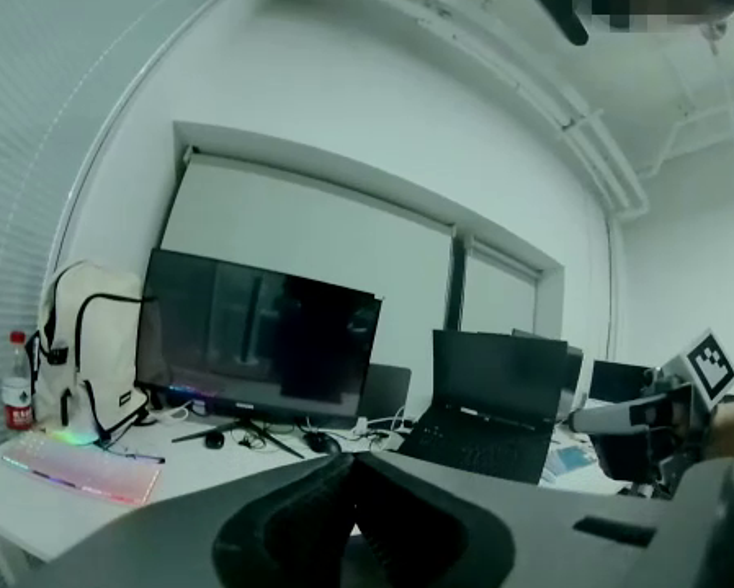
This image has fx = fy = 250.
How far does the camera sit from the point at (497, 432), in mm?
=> 551 mm, roughly.
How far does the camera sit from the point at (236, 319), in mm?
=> 553 mm, roughly.
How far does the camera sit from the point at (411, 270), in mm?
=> 1153 mm, roughly.
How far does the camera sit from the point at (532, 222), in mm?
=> 1370 mm, roughly.
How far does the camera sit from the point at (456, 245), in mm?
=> 1385 mm, roughly.
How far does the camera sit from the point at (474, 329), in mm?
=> 1326 mm, roughly.
